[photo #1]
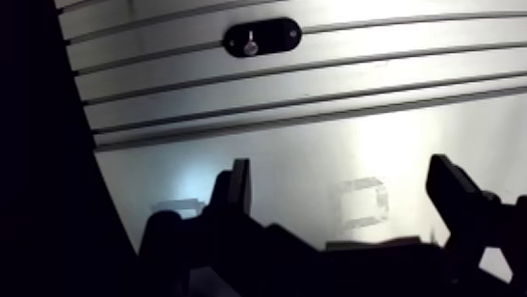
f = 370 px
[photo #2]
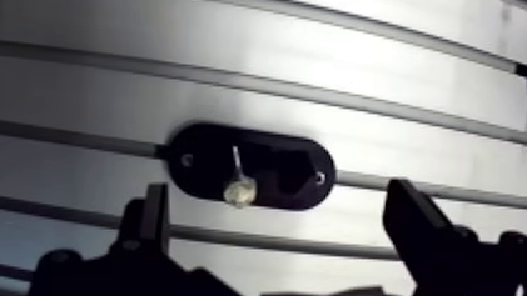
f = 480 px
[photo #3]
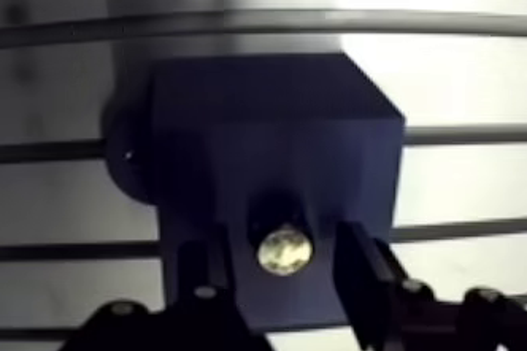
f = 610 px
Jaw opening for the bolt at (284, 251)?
1.6 cm
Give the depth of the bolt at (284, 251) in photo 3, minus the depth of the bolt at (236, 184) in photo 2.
-6.7 cm
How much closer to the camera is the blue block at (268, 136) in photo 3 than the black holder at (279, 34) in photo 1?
30.4 cm
